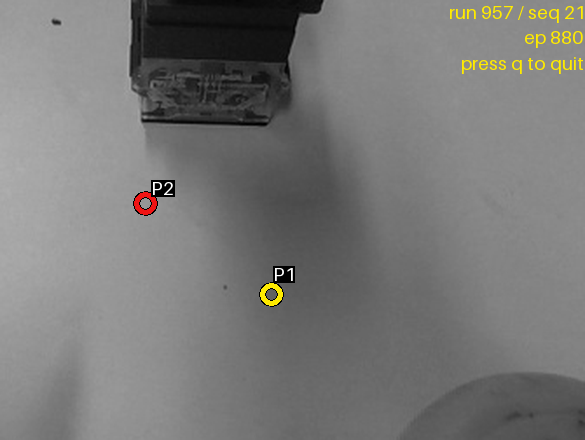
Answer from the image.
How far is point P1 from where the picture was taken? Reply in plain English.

Somewhere near 0.152 m.

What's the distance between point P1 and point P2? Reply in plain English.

My estimate is 0.035 m.

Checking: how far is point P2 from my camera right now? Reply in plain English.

It's roughly 0.155 m from the lens.

